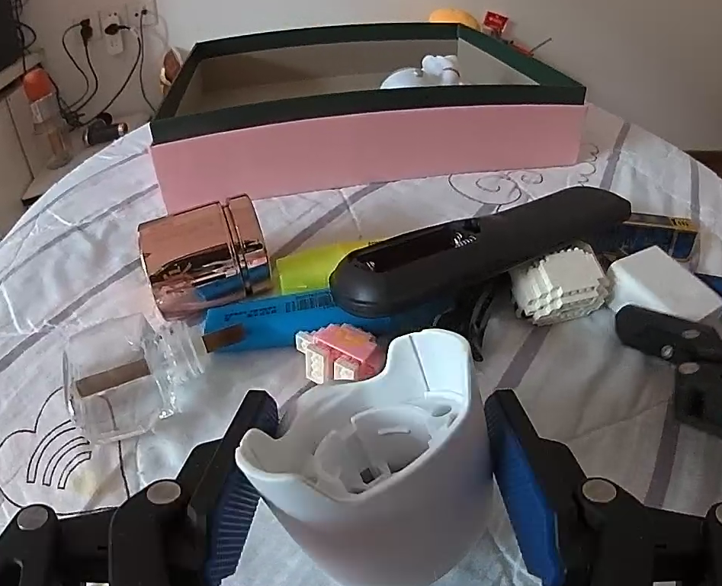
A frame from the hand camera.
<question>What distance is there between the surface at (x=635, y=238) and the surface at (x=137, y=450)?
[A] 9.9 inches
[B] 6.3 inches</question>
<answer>A</answer>
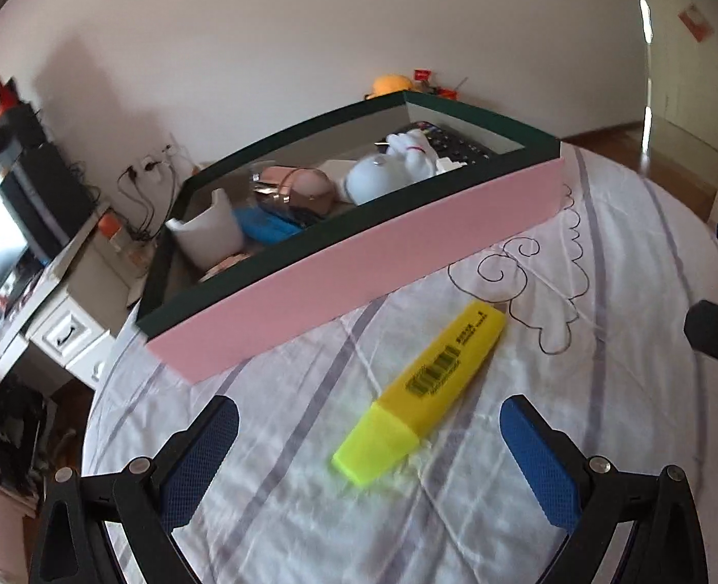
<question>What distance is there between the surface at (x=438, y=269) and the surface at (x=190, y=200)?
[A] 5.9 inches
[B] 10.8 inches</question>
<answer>B</answer>
